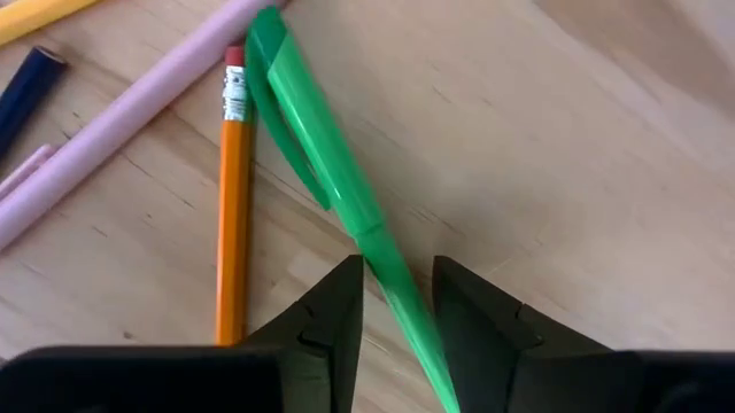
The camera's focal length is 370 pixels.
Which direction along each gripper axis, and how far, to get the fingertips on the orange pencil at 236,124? Left: 0.048 m / up: 0.042 m / forward: 0.011 m.
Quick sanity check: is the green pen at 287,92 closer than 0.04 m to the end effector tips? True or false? False.
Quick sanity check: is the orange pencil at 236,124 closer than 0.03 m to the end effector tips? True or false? False.
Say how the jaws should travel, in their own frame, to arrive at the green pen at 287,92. Left: 0.033 m / up: 0.051 m / forward: 0.010 m.
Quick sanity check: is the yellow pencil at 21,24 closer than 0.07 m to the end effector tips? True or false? False.
